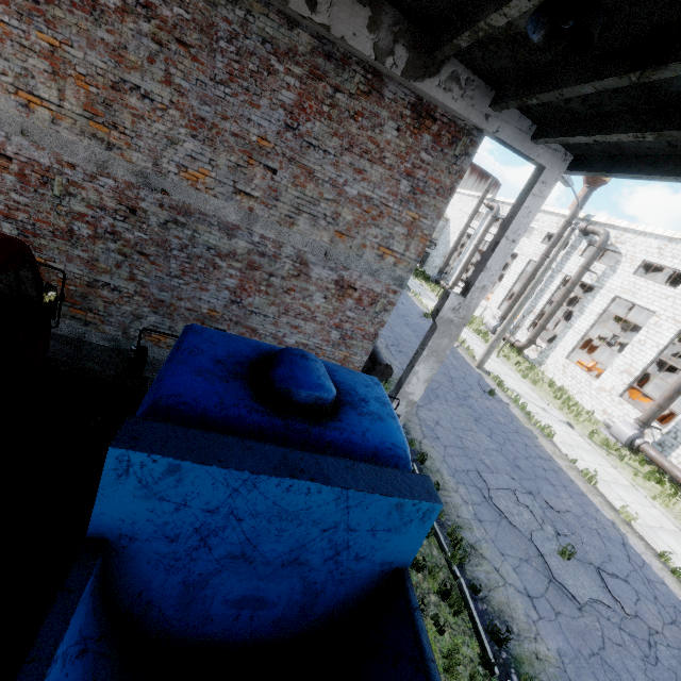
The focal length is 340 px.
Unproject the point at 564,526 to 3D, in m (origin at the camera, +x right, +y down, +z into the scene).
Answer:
(6.62, 5.49, 10.07)

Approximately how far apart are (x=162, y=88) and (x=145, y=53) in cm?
46

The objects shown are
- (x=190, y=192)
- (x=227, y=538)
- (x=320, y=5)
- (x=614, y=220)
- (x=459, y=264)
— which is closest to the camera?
(x=227, y=538)

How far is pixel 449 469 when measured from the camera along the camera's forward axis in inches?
403

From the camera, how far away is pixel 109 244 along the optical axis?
254 inches

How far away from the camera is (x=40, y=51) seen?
5.08 metres

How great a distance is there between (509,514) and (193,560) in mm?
9432

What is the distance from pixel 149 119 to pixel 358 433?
6081mm

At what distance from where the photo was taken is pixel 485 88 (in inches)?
216

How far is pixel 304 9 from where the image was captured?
15.5 ft

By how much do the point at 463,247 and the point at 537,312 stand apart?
18.9 meters

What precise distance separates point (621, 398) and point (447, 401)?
45.9 ft

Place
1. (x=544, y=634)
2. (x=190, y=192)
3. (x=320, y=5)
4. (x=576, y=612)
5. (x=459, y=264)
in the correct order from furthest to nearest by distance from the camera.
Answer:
(x=459, y=264) → (x=576, y=612) → (x=544, y=634) → (x=190, y=192) → (x=320, y=5)

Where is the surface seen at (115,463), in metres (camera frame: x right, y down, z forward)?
(-1.56, 0.85, 2.37)

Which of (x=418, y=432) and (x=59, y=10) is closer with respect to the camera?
(x=59, y=10)

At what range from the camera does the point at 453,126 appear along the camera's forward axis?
250 inches

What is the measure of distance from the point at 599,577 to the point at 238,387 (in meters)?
11.1

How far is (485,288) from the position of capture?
7.22m

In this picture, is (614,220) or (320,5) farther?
(614,220)

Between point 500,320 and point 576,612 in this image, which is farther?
point 500,320

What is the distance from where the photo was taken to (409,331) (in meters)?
20.7

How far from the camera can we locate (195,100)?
18.4ft

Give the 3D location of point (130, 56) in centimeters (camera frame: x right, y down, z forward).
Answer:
(-324, -437, 525)
